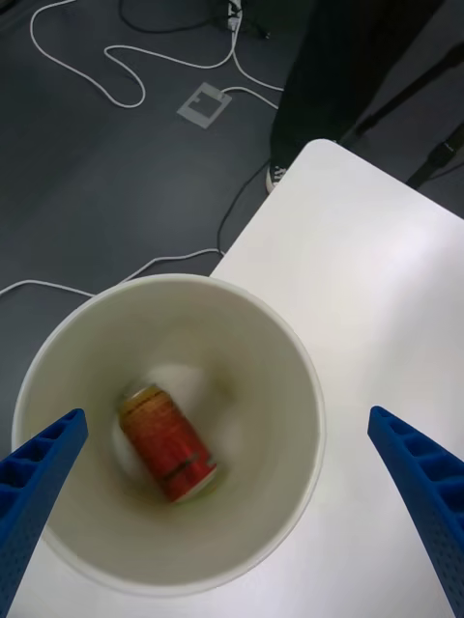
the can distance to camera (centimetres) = 35.3
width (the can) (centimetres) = 5.6
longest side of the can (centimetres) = 10.7
